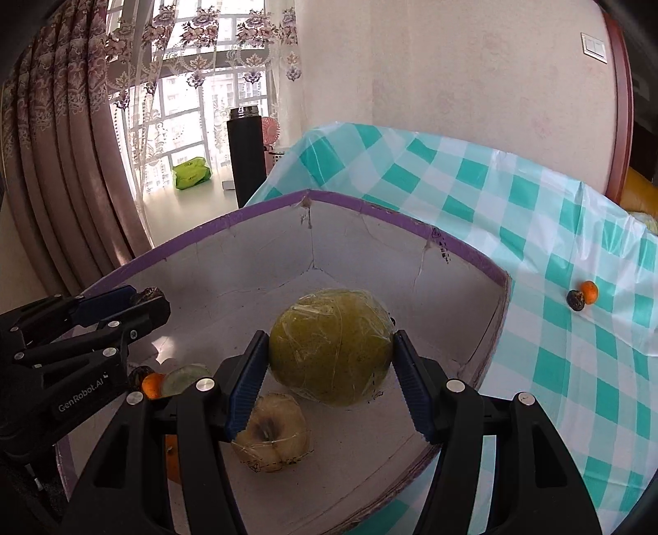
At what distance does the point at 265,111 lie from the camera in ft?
3.337

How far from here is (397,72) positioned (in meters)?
0.670

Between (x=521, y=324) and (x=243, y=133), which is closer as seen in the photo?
(x=521, y=324)

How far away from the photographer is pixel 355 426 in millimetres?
185

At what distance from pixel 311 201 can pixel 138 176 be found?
725 mm

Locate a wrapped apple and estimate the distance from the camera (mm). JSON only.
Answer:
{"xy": [272, 436], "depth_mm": 152}

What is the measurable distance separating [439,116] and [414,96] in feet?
0.435

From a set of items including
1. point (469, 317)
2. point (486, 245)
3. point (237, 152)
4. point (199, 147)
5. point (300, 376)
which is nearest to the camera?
point (300, 376)

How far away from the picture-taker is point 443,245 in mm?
202

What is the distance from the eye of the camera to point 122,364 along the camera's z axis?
77mm

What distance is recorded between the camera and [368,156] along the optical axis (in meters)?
0.376

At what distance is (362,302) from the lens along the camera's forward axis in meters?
0.115

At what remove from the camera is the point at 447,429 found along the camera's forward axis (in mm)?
60

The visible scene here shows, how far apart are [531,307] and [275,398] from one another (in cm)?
34.3

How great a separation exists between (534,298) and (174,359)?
19.14 inches

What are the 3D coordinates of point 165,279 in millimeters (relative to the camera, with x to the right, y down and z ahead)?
(-173, 6, 224)

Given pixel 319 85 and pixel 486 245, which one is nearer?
pixel 486 245

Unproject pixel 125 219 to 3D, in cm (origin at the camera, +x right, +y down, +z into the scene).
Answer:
(-54.2, -14.2, 49.6)

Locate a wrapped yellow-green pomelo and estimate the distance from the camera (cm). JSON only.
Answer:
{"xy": [331, 350], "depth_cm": 9.8}
